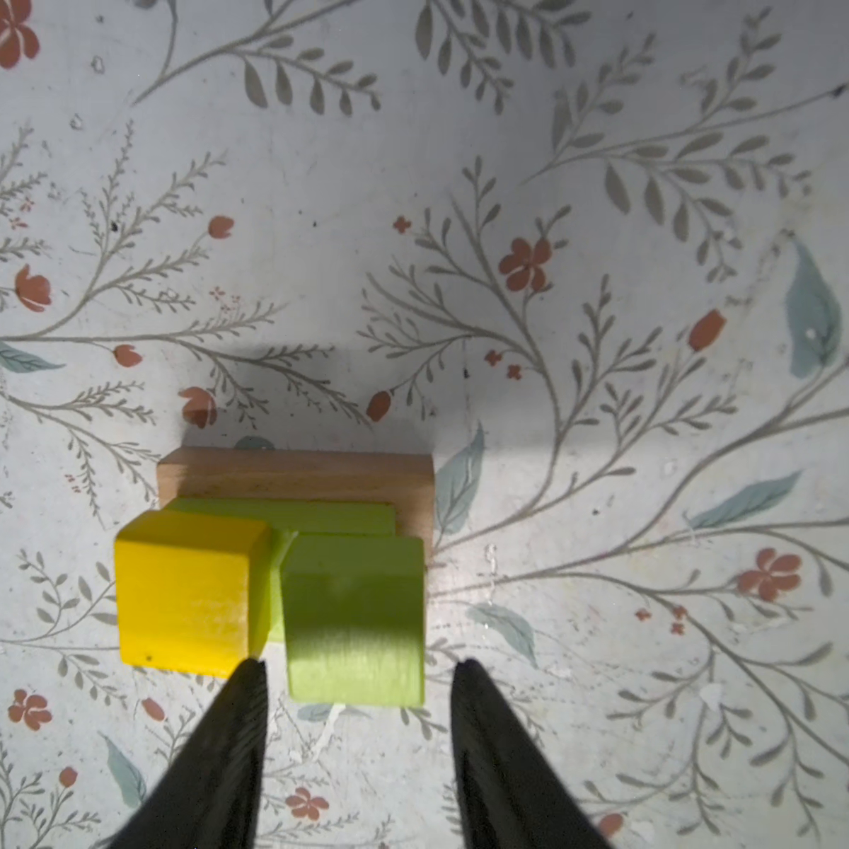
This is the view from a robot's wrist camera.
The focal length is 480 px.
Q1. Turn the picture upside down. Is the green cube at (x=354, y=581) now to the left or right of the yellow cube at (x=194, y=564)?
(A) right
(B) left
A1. (B)

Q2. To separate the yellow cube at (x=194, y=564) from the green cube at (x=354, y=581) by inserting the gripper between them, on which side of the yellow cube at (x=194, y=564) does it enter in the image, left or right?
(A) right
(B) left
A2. (A)

